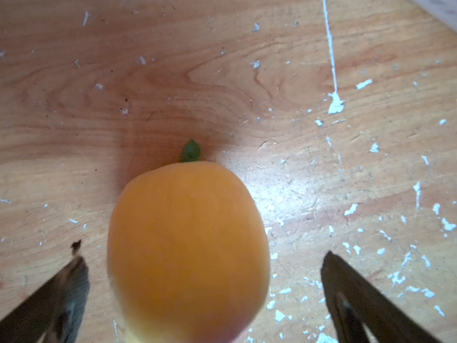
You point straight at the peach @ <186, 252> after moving 0 cm to the left and 2 cm up.
